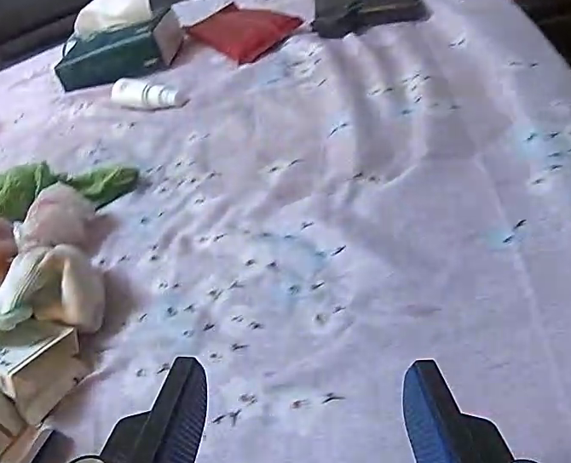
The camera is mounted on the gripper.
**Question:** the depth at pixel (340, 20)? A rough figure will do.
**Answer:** 0.50 metres

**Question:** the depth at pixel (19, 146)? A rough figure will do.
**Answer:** 0.55 metres

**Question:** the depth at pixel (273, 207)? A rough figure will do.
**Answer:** 0.33 metres

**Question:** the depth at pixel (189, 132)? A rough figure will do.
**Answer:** 0.44 metres

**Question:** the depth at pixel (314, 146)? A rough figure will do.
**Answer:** 0.37 metres

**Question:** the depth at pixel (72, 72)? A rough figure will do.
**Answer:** 0.58 metres

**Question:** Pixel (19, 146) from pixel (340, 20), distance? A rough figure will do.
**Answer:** 0.38 metres

